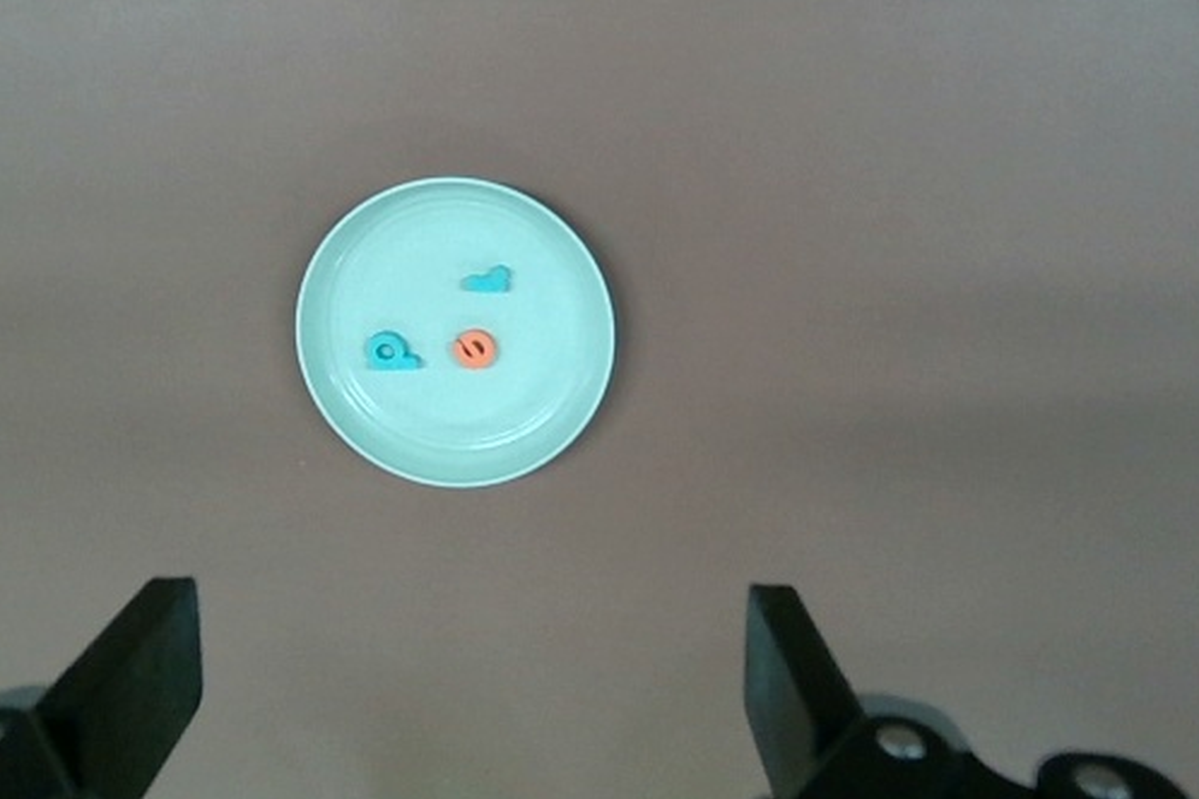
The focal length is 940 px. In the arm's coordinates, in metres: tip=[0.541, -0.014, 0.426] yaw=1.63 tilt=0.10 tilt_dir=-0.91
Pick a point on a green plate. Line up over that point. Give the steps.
Green plate: at (540, 388)
Going straight down, the gripper lands at: (573, 248)
Offset right in the image ≈ -0.023 m
Offset up in the image ≈ -0.093 m
Image right, in the arm's axes = (cos(yaw), sin(yaw)) = (cos(1.63), sin(1.63)) = (-0.059, 0.998)
Image up, in the arm's axes = (-sin(yaw), cos(yaw)) = (-0.998, -0.059)
Move = offset right * image right + offset up * image up = -0.023 * (-0.059, 0.998) + (-0.093) * (-0.998, -0.059) = (0.094, -0.017) m
Target = tip + move = (0.541, -0.014) + (0.094, -0.017) = (0.635, -0.031) m
Length of the move = sqrt(0.094^2 + (-0.017)^2) = 0.096 m
Lined up to begin with (within 0.02 m)? 0.096 >= 0.02, so no
